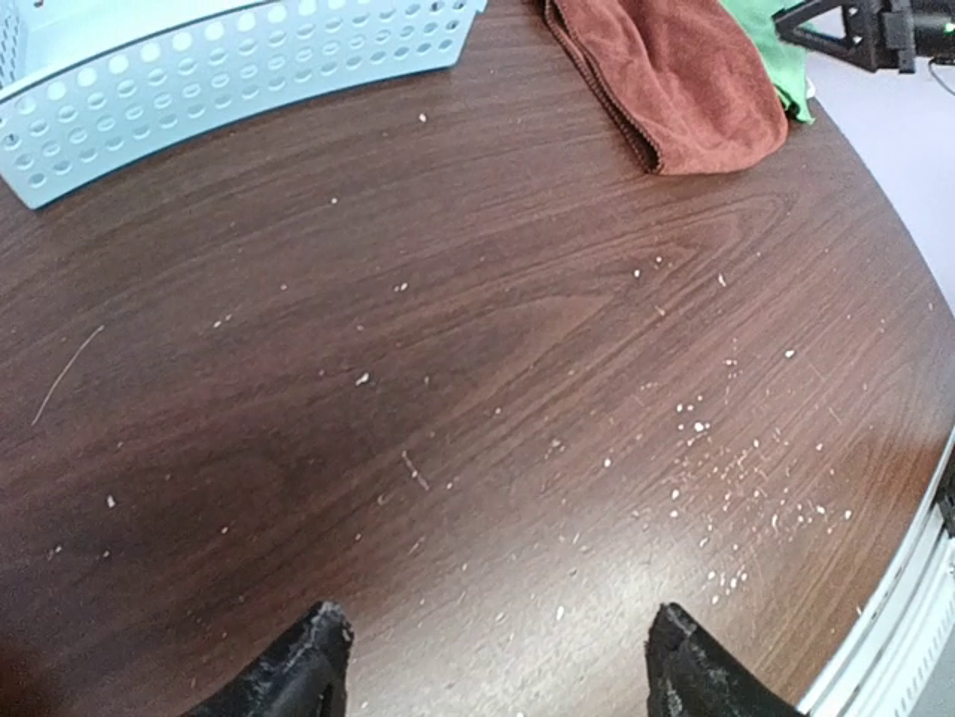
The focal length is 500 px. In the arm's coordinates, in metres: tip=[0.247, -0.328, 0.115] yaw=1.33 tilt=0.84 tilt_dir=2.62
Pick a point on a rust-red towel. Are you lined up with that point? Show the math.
Rust-red towel: at (675, 70)
Spot straight below the gripper: (419, 596)
Offset right in the picture ≈ 0.165 m
Offset up in the picture ≈ 0.350 m
Picture right, in the arm's axes = (cos(yaw), sin(yaw)) = (cos(1.33), sin(1.33)) = (0.238, 0.971)
Picture up, in the arm's axes = (-sin(yaw), cos(yaw)) = (-0.971, 0.238)
Move = offset right × picture right + offset up × picture up = 0.165 × (0.238, 0.971) + 0.350 × (-0.971, 0.238) = (-0.301, 0.244) m
New position = tip + move = (0.247, -0.328) + (-0.301, 0.244) = (-0.054, -0.084) m
Distance to move = √((-0.301)² + 0.244²) = 0.387 m
Lined up (within 0.02 m)? 0.387 ≥ 0.02, so no
